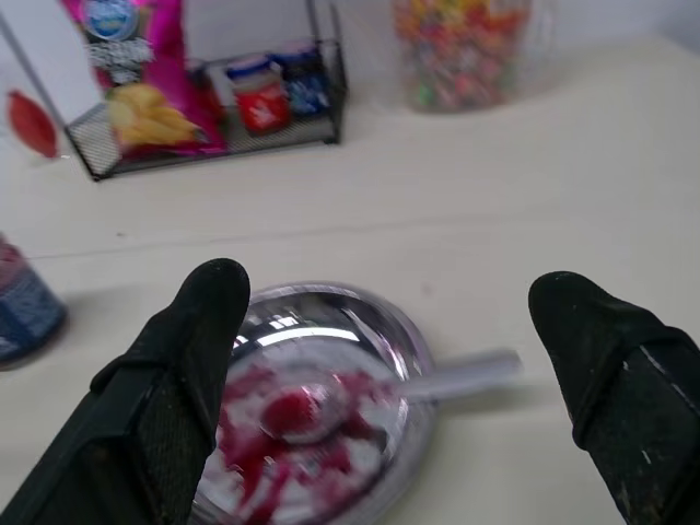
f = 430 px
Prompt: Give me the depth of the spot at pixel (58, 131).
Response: approx. 24.0in

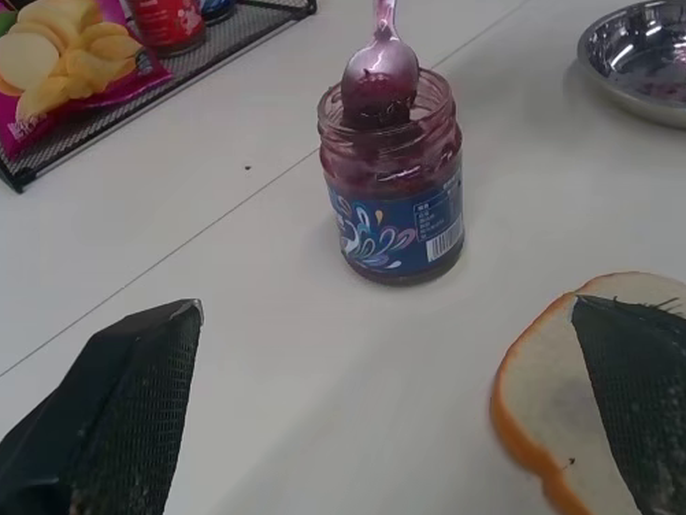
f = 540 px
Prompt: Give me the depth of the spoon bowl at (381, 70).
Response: approx. 7.5in

